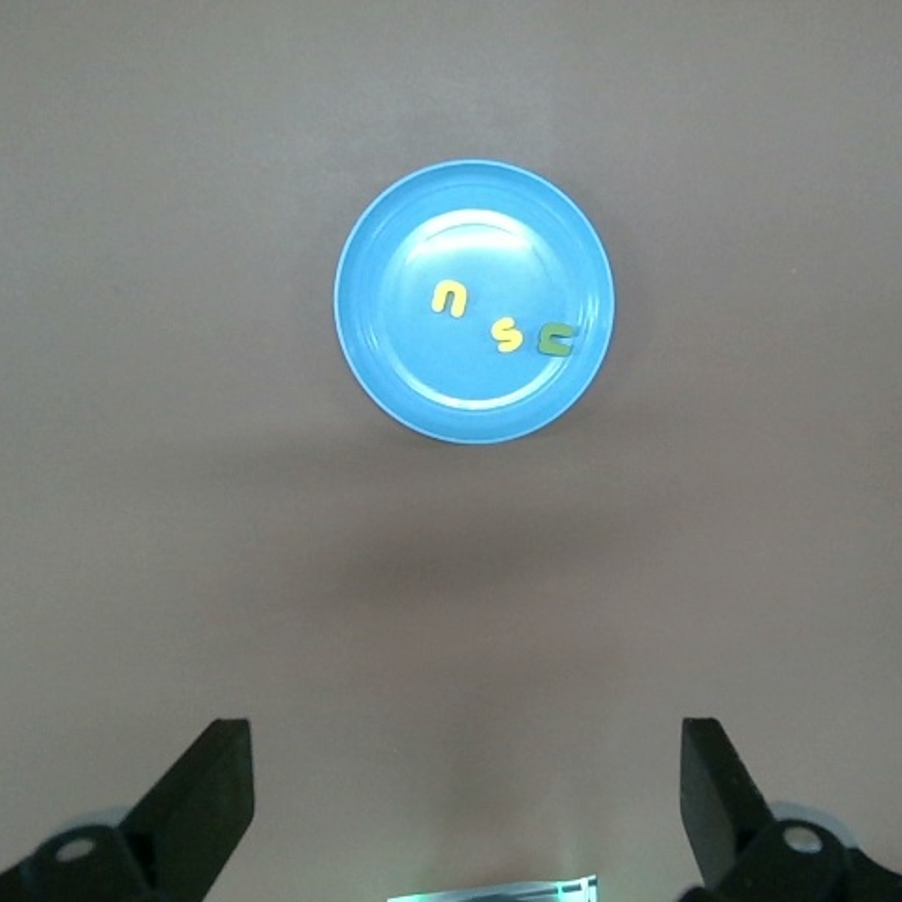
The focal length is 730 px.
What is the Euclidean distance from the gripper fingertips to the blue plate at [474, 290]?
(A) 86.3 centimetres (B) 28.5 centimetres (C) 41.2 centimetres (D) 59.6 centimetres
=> (C) 41.2 centimetres
